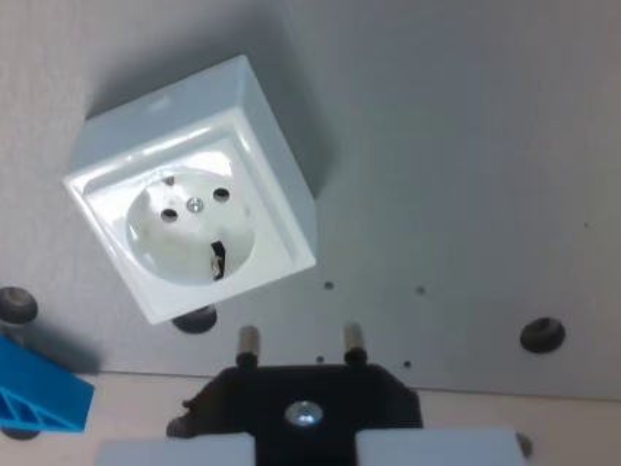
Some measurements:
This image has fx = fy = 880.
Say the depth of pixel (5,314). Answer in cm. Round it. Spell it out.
Thirty-five centimetres.
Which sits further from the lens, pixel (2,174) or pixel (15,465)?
Pixel (15,465).
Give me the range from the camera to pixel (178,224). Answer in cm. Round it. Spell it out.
Twenty-nine centimetres.
